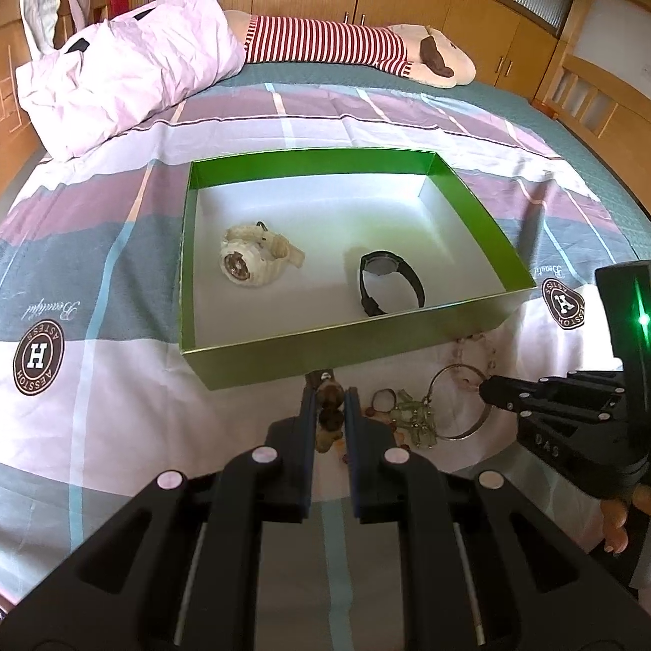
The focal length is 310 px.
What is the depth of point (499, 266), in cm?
26.2
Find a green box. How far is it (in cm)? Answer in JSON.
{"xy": [278, 362], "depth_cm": 20.3}
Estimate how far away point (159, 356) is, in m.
0.227
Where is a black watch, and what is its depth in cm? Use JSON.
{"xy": [391, 286], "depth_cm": 29.2}
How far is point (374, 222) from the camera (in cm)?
33.4
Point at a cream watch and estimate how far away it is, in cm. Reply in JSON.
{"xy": [253, 257], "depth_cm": 24.4}
